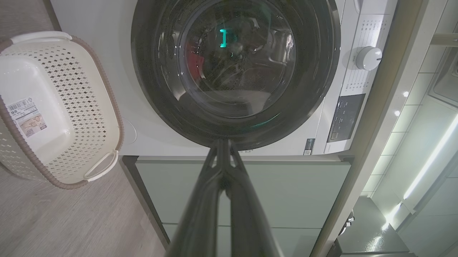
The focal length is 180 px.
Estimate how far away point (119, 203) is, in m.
0.706
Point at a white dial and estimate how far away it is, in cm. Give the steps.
Location: (369, 55)
Opposite edges: (357, 55), (380, 61)
Size in pixels = √((380 − 357)² + (61 − 55)²) = 24 px
True size ≈ 5.8 cm
Depth = focal length × true size ÷ size in pixels = 180 × 5.8 ÷ 24 = 43.5 cm
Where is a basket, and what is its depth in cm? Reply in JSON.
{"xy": [61, 123], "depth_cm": 46.4}
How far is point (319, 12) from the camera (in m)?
0.357
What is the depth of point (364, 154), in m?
0.570
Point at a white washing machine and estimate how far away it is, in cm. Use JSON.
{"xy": [96, 20], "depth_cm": 42.2}
